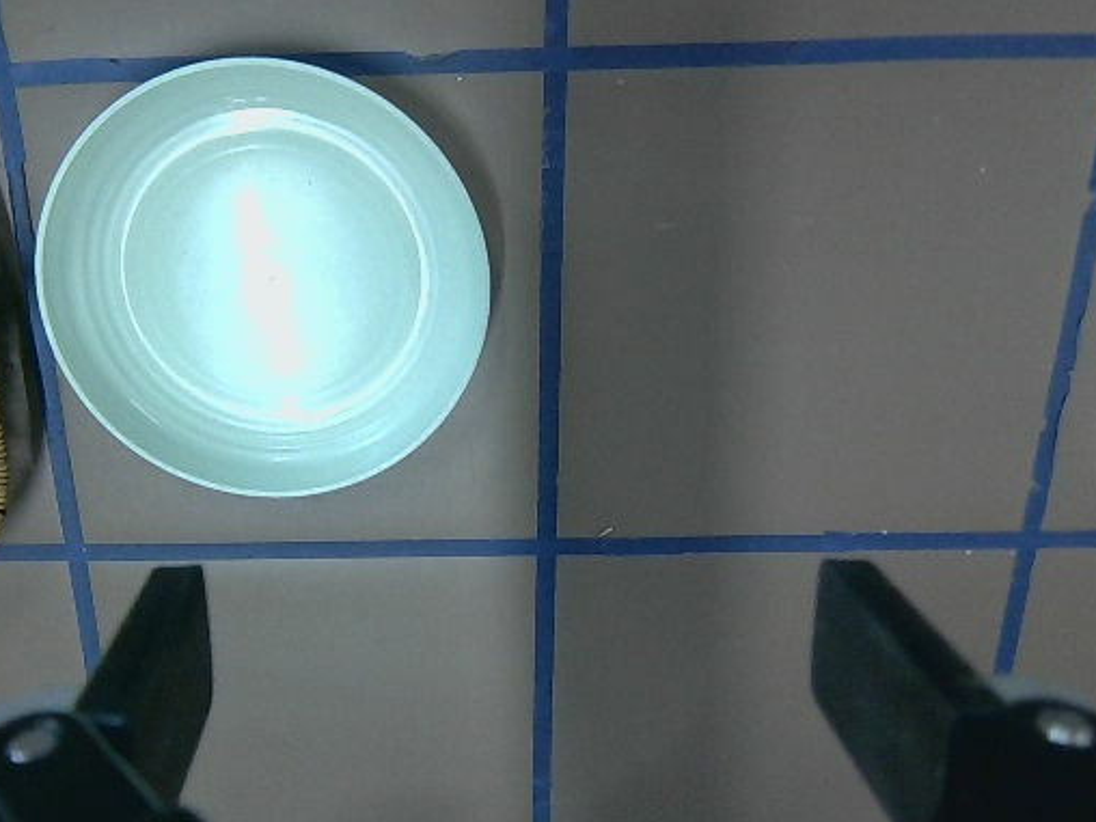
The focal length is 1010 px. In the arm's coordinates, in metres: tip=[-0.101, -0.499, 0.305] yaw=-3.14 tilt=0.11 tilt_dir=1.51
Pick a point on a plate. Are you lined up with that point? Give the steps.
Plate: pixel (264, 281)
Spot straight below the gripper: (482, 211)
Offset right in the image ≈ -0.099 m
Offset up in the image ≈ -0.029 m
Image right, in the arm's axes = (cos(yaw), sin(yaw)) = (cos(-3.14), sin(-3.14)) = (-1.000, -0.002)
Image up, in the arm's axes = (-sin(yaw), cos(yaw)) = (0.002, -1.000)
Move = offset right * image right + offset up * image up = -0.099 * (-1.000, -0.002) + (-0.029) * (0.002, -1.000) = (0.099, 0.029) m
Goal = tip + move = (-0.101, -0.499) + (0.099, 0.029) = (-0.002, -0.470) m
Distance to move = sqrt(0.099^2 + 0.029^2) = 0.103 m
Lined up (within 0.02 m)? 0.103 >= 0.02, so no
